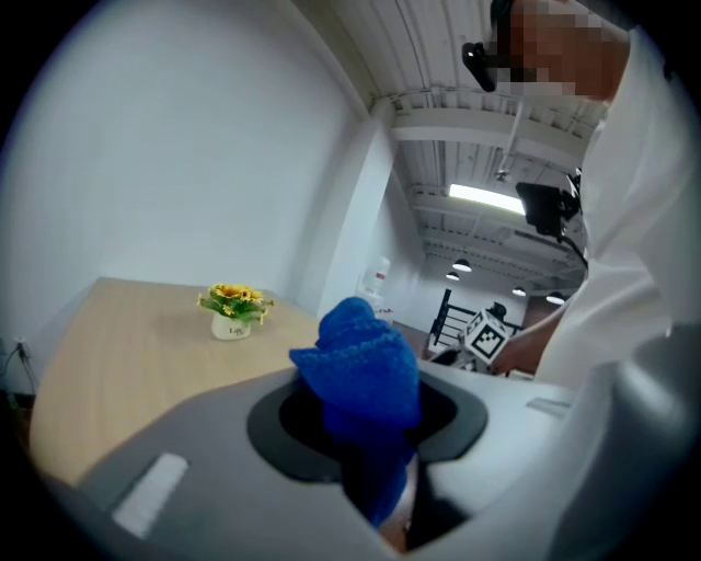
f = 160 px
[request] Find the distance between the strip light and the camera. Give it in m. Reply in plain English.
[reply] The camera is separated from the strip light by 1.59 meters.
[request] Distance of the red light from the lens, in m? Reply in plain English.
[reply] This photo doesn't show any red light.
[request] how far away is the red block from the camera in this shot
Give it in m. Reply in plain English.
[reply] This photo doesn't show any red block.
[request] How far from the surface at (418, 284) is the surface at (487, 196), in m? Reply in plain English.
[reply] Straight-line distance, the surface at (487, 196) to the surface at (418, 284): 3.31 meters.
[request] Which is the more faraway one, the surface at (232, 319) or the surface at (315, 374)? Reply in plain English.
[reply] Of the surface at (232, 319) and the surface at (315, 374), the camera is farther from the surface at (232, 319).
